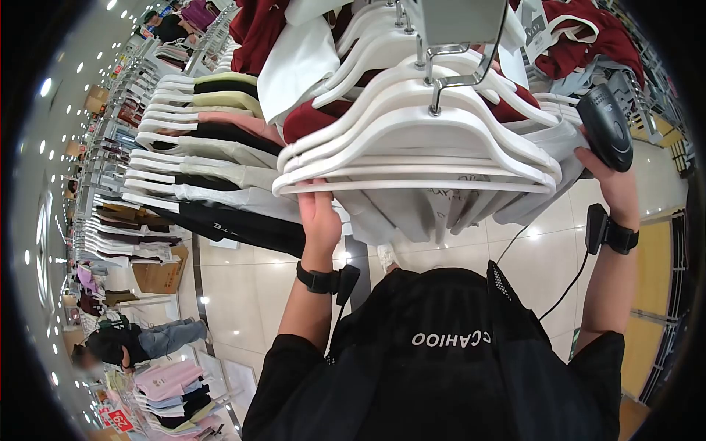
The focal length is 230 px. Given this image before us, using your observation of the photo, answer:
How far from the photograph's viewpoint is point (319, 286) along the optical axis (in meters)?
0.354

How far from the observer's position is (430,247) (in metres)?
1.398

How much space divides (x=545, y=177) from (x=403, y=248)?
1.205m

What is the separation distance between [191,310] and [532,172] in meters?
2.503

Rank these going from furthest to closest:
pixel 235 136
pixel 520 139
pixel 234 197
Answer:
pixel 235 136, pixel 234 197, pixel 520 139

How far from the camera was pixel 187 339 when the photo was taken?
1.384m

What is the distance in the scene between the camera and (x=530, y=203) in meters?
0.348

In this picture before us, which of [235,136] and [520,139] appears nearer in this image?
[520,139]

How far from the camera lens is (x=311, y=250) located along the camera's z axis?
34.7 centimetres

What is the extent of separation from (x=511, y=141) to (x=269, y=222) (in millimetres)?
375

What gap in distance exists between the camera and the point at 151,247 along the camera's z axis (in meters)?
0.873

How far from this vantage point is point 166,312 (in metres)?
1.667

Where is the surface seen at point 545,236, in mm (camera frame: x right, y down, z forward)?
(1223, 66, 1100)

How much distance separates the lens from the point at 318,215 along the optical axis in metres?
0.317

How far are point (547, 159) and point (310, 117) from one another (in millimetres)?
286

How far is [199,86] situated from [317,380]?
555 mm

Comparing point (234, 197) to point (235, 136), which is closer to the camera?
point (234, 197)

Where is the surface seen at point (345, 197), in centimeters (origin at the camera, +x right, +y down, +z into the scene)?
(-2.1, -4.7, 36.9)

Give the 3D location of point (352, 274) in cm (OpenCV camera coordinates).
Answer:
(-1.0, 8.1, 37.6)

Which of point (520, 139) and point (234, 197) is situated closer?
point (520, 139)

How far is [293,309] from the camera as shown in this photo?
354 millimetres

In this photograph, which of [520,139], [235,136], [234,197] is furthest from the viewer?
[235,136]

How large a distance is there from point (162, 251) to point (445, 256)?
177.1 centimetres
